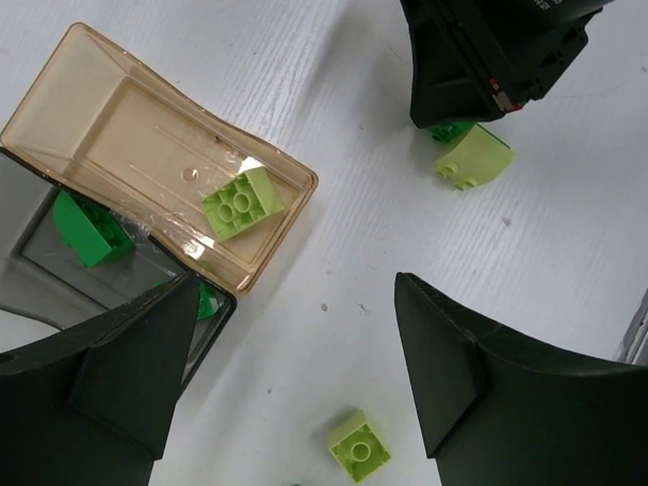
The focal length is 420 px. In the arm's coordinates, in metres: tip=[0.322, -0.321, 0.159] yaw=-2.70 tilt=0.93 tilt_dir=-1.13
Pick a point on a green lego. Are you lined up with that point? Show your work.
Green lego: pixel (360, 451)
Where the gripper would land if it went straight down: (300, 267)
Error right in the image ~ 0.040 m
Error up in the image ~ -0.122 m
Image right, in the arm's axes = (cos(yaw), sin(yaw)) = (cos(-2.70), sin(-2.70)) = (-0.904, -0.427)
Image up, in the arm's axes = (-sin(yaw), cos(yaw)) = (0.427, -0.904)
Move = error right * image right + error up * image up = 0.040 * (-0.904, -0.427) + (-0.122) * (0.427, -0.904) = (-0.088, 0.093) m
New position = tip + move = (0.322, -0.321) + (-0.088, 0.093) = (0.234, -0.228) m
Length of the move = sqrt((-0.088)**2 + 0.093**2) = 0.128 m
Lined up (within 0.02 m)? 0.128 >= 0.02, so no
